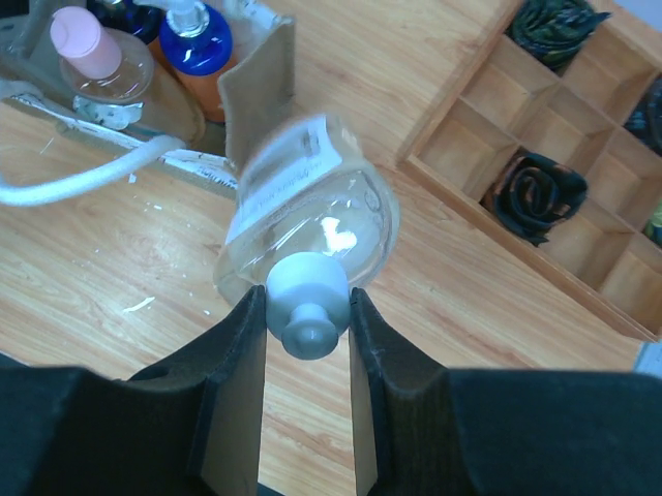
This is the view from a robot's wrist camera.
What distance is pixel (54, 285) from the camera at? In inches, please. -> ~16.6 in
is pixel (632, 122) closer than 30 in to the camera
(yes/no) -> yes
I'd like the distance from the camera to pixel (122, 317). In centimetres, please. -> ~42.9 cm
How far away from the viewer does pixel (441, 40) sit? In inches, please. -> ~18.5 in
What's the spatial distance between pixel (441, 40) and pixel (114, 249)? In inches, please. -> ~17.3 in
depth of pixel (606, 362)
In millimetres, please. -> ~484 mm
